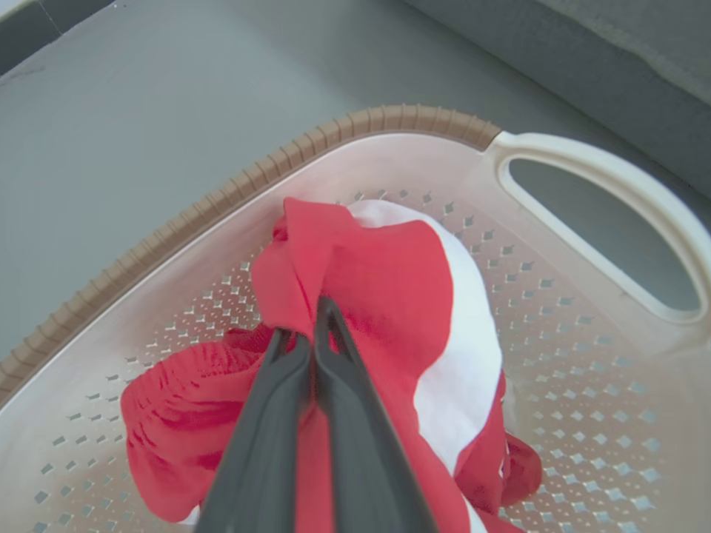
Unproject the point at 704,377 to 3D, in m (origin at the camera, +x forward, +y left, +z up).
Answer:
(0.151, -0.142, -0.045)

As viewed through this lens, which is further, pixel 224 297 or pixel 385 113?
pixel 224 297

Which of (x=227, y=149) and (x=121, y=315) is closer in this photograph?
(x=121, y=315)

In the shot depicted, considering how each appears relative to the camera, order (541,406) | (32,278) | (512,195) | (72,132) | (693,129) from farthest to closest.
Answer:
(72,132) → (32,278) → (693,129) → (541,406) → (512,195)

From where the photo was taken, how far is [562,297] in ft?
0.638

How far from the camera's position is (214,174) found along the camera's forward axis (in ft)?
1.162

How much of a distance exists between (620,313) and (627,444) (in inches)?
2.65

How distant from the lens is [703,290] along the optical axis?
14.0 cm

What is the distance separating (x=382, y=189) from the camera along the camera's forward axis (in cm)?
21.4

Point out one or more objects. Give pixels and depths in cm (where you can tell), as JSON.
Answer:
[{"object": "basket", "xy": [585, 354], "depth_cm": 20.1}, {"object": "red clothing", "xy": [385, 282]}]

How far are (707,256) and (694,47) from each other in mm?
175

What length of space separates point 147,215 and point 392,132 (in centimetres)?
26.9

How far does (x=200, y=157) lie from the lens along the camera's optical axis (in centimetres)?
36.0

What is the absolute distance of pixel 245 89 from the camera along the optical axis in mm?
392

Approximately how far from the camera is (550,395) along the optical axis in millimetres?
230

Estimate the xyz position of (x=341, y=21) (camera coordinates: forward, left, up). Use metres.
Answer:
(0.434, 0.018, 0.291)

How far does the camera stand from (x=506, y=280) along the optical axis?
21.7 centimetres

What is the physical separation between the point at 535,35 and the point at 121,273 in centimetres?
33.9
